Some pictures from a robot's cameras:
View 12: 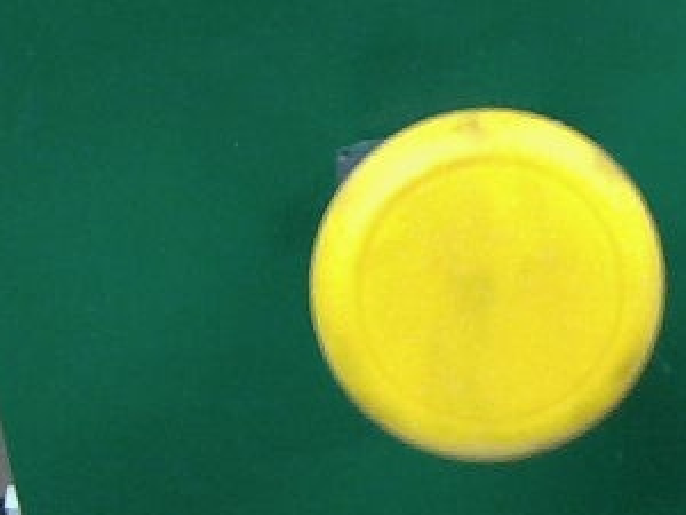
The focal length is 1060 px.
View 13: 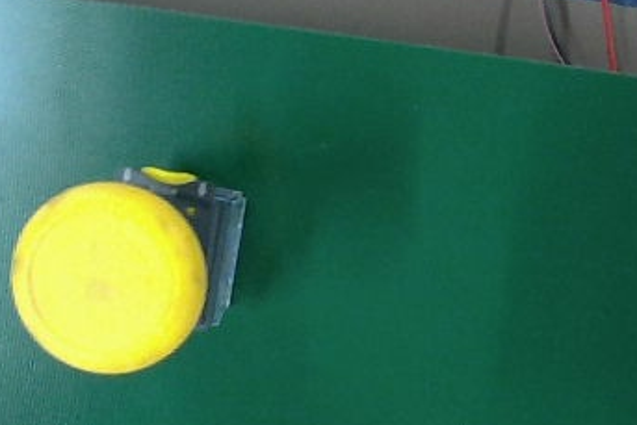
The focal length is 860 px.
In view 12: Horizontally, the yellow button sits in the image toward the right.
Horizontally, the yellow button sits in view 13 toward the left.
